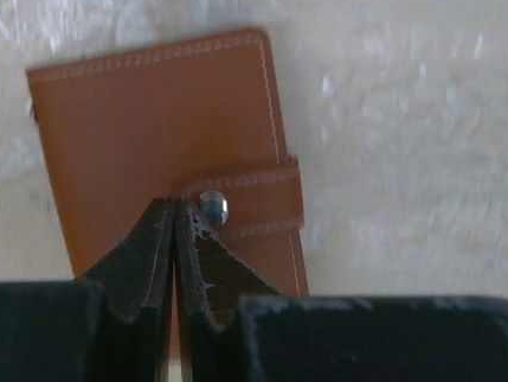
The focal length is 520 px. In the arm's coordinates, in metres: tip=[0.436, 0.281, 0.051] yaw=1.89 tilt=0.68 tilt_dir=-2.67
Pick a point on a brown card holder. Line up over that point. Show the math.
Brown card holder: at (159, 119)
Spot straight below the gripper: (187, 186)
Offset right in the image: about -0.007 m
Offset up in the image: about 0.026 m
Image right, in the arm's axes = (cos(yaw), sin(yaw)) = (cos(1.89), sin(1.89)) = (-0.314, 0.949)
Image up, in the arm's axes = (-sin(yaw), cos(yaw)) = (-0.949, -0.314)
Move = offset right * image right + offset up * image up = -0.007 * (-0.314, 0.949) + 0.026 * (-0.949, -0.314) = (-0.022, -0.015) m
Target = tip + move = (0.436, 0.281) + (-0.022, -0.015) = (0.414, 0.266) m
Distance to move = sqrt((-0.022)^2 + (-0.015)^2) = 0.027 m
Lined up to begin with (within 0.02 m)? 0.027 >= 0.02, so no
